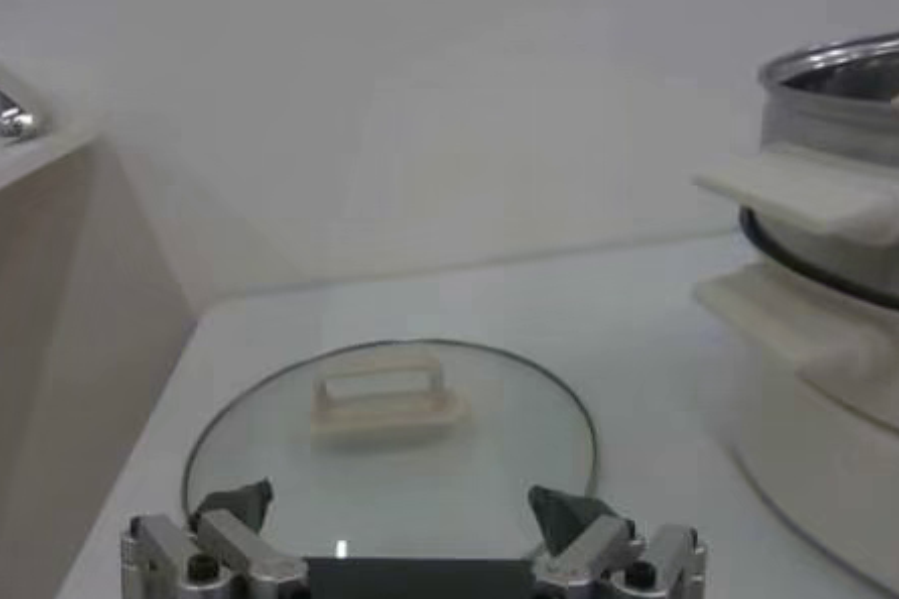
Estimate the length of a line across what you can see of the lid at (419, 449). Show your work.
Real span ~ 28.3 cm
Edges: (194, 449), (595, 449)
Span in pixels = 595 - 194 = 401 px
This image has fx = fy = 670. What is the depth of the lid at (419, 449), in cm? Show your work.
Depth = focal length * real span / span in pixels = 670 * 28.3 / 401 = 47.3 cm
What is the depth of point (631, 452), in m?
0.43
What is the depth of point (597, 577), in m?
0.16
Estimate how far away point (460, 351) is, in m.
0.56
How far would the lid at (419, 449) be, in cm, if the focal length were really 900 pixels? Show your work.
Depth = focal length * real span / span in pixels = 900 * 28.3 / 401 = 63.5 cm
